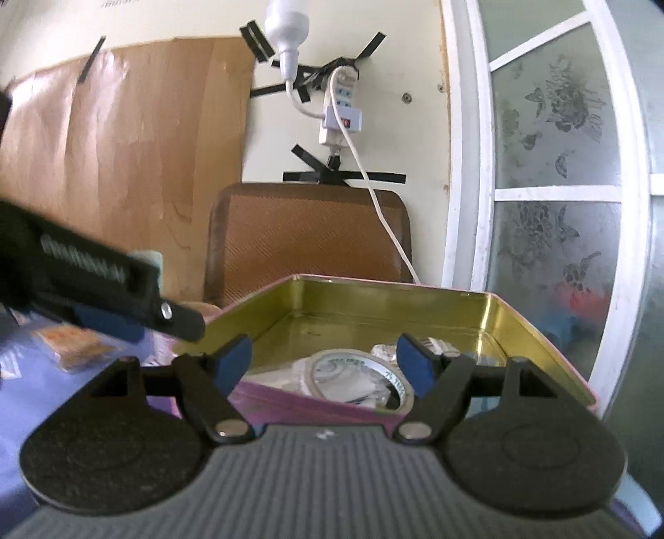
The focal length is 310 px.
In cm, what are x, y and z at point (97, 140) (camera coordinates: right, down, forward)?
(-45.6, -25.6, 47.0)

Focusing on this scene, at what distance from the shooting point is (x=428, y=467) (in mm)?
44

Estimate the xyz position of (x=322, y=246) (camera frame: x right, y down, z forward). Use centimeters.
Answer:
(0.1, -3.4, 53.4)

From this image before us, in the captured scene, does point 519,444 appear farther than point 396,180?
No

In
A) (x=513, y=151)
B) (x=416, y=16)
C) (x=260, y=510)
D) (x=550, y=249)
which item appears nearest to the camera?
(x=260, y=510)

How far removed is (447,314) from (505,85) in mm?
447

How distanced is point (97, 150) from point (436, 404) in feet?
2.25

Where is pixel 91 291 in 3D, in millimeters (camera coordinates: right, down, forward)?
(-72, 8, 77)

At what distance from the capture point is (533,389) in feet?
0.22

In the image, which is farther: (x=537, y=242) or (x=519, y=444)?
(x=537, y=242)

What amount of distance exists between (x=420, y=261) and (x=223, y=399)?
58.4cm

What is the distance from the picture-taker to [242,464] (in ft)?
0.15

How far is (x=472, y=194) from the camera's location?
1.811ft

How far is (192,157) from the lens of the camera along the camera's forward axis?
20.00 inches

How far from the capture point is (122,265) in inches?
3.41

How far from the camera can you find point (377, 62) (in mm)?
535

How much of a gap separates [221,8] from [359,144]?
0.44 metres

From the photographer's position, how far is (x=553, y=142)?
0.35 meters

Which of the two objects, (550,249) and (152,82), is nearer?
(550,249)

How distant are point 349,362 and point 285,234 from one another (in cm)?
31.2

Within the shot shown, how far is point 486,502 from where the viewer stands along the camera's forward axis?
0.03m

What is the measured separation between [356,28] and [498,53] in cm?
30.2

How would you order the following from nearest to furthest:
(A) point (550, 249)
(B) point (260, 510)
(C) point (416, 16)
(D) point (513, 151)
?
(B) point (260, 510), (A) point (550, 249), (D) point (513, 151), (C) point (416, 16)
